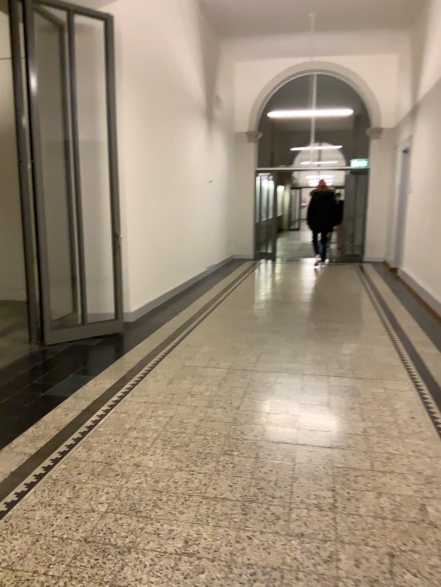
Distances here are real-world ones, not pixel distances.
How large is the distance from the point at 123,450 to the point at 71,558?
86 centimetres

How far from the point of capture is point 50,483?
246 cm

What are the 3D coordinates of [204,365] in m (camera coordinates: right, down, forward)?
(-0.14, 0.60, 4.25)

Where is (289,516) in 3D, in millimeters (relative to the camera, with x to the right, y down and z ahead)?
(302, 977, 2213)

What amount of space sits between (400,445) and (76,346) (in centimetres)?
307

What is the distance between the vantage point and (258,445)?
285 cm

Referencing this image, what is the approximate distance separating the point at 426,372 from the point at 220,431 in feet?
6.43

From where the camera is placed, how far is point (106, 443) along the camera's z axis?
2876 mm

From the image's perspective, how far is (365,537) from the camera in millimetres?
2076

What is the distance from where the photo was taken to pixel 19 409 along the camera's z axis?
3293mm

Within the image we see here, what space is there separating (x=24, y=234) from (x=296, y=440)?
10.3 feet

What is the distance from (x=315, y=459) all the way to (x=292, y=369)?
145 cm

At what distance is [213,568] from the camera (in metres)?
1.89

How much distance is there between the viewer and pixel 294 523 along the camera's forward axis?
7.11ft

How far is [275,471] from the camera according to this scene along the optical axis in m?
2.58

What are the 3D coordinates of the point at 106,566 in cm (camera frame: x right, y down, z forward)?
(-43, 103, 191)

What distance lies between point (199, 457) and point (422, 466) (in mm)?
1165

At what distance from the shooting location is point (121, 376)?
3936 millimetres
